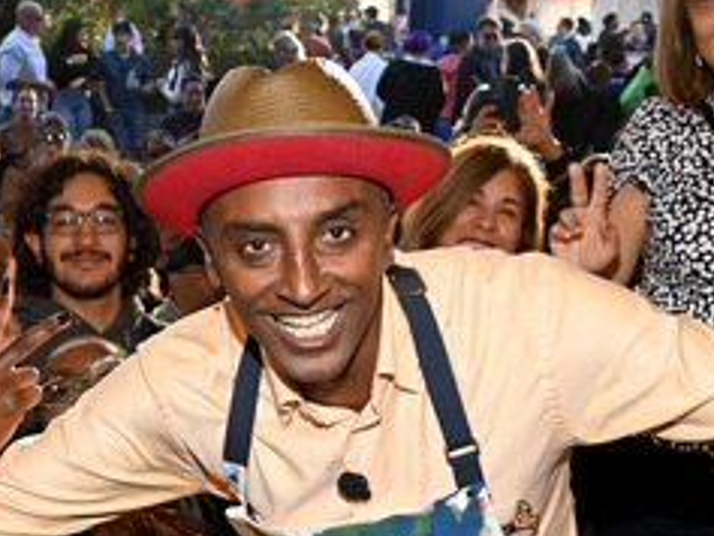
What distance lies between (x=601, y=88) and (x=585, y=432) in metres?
10.6

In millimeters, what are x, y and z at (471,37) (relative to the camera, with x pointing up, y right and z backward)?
(2134, 1061, -14283)

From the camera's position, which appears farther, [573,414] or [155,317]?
[155,317]

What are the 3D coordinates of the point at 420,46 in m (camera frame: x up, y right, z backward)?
(1.89, 0.54, -13.12)

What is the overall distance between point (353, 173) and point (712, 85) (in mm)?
1161

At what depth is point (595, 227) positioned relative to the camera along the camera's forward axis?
2786 mm

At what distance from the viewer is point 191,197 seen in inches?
78.2

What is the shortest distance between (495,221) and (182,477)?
1483mm

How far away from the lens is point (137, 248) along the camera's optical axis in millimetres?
3845

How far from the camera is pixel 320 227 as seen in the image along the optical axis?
1.90 meters

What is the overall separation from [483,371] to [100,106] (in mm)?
11605

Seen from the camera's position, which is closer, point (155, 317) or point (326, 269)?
point (326, 269)

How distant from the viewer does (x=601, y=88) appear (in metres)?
12.3

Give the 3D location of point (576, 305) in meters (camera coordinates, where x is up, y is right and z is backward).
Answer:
(-0.05, 0.27, -1.87)

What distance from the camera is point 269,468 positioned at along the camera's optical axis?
6.31 feet

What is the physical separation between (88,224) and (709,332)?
6.81 feet

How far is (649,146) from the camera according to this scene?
9.29 ft

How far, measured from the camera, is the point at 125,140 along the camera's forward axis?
13.3 meters

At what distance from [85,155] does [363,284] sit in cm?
204

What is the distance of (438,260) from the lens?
199 centimetres

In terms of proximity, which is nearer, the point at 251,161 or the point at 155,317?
the point at 251,161
